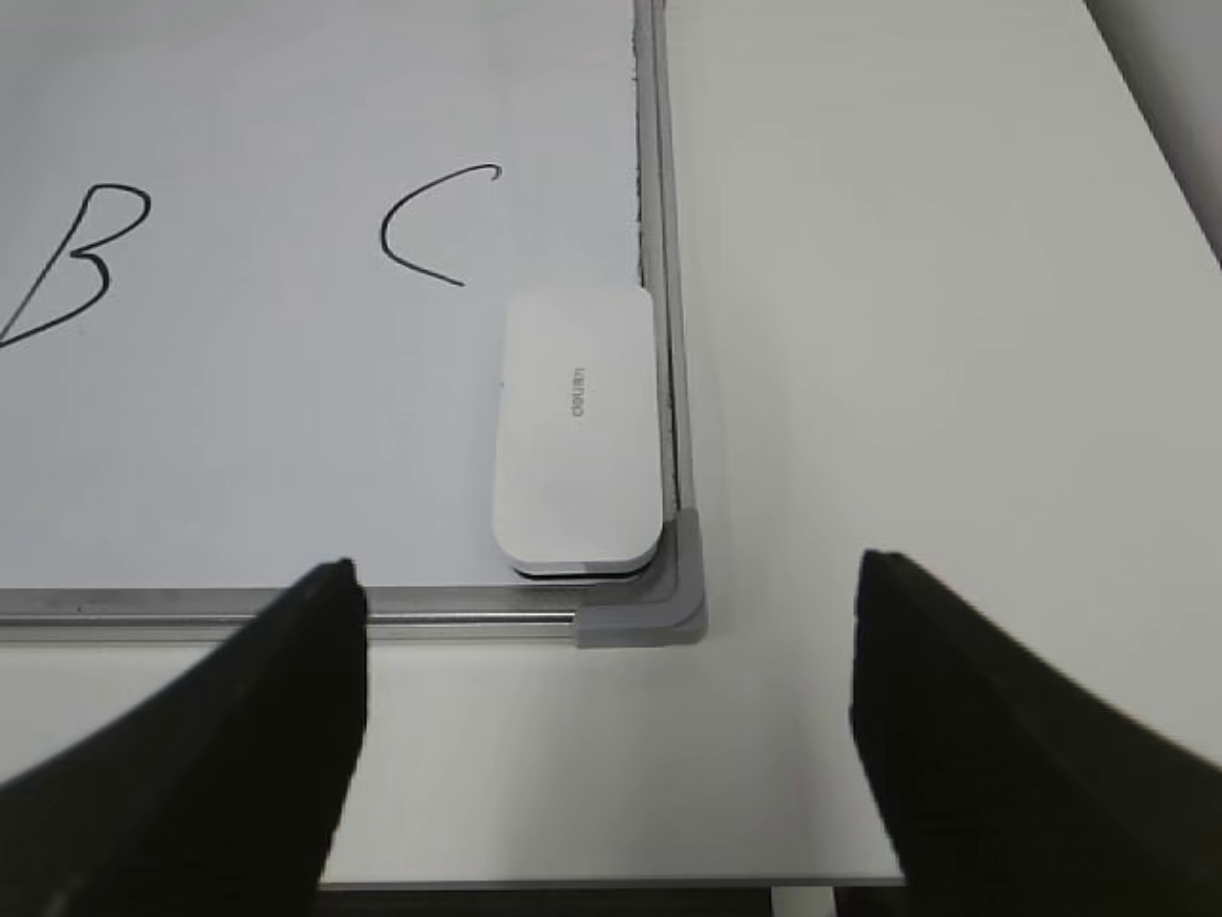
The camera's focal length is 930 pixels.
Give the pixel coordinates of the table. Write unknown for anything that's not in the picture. (917, 287)
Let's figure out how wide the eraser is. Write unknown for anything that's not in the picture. About 60 mm.
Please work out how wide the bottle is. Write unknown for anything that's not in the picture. unknown
